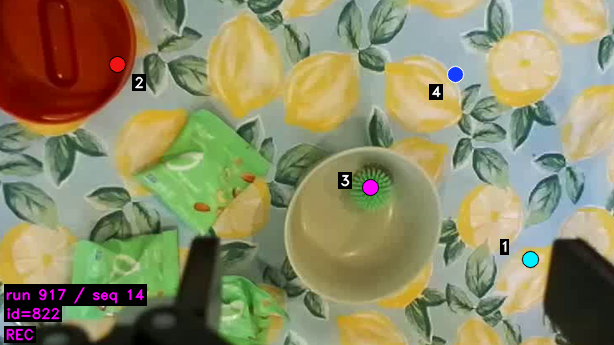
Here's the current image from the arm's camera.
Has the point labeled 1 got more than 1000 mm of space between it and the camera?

no

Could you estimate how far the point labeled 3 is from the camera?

roughly 571 mm

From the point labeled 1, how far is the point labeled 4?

roughly 224 mm

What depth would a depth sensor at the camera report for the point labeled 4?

roughly 601 mm

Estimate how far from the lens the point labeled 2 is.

roughly 511 mm

